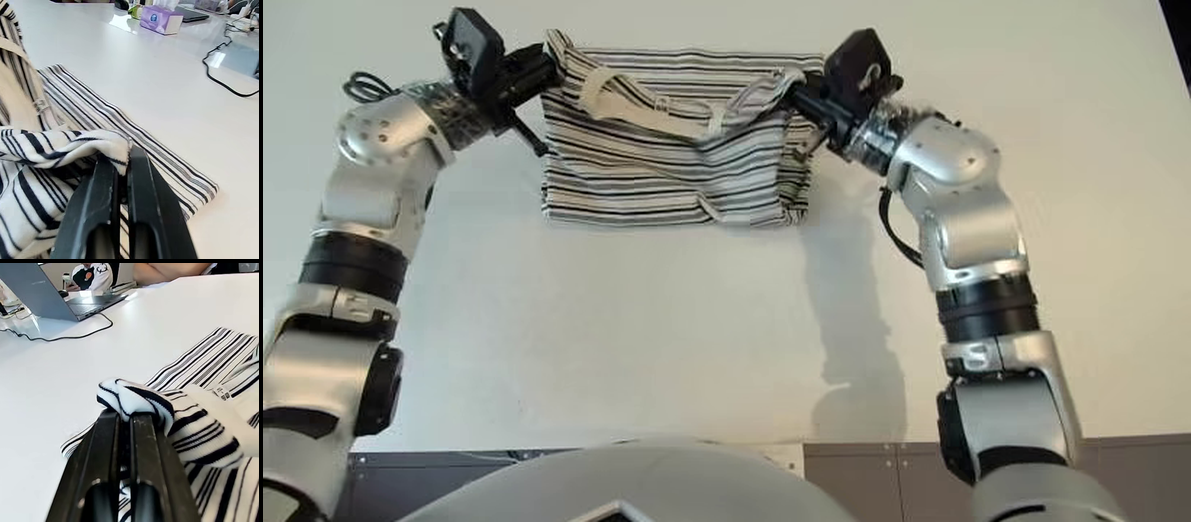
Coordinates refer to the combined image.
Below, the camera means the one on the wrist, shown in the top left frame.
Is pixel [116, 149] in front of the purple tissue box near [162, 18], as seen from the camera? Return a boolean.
True
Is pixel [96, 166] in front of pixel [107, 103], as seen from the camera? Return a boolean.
True
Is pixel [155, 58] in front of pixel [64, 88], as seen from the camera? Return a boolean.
False
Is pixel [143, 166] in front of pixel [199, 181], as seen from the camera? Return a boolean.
True
